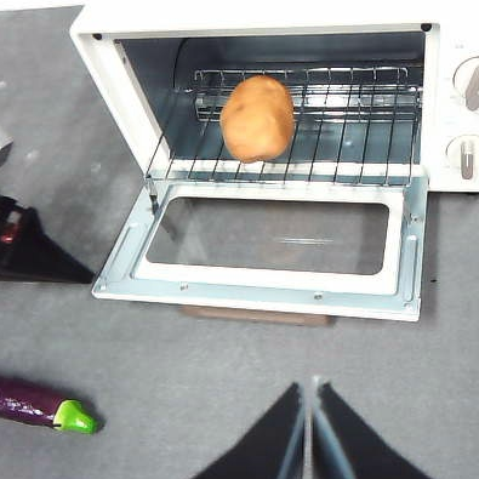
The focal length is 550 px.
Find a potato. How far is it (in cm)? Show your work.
Position in the image: (257, 115)
Endpoints: (253, 77), (259, 159)
Span in pixels = sqrt((259 - 253)^2 + (159 - 77)^2) = 82 px
Physical span ≈ 7.6 cm
Distance from the camera = focal length * physical span / span in pixels = 550 * 7.6 / 82 = 51.0 cm
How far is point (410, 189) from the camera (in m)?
0.538
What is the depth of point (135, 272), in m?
0.535
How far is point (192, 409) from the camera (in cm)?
46.7
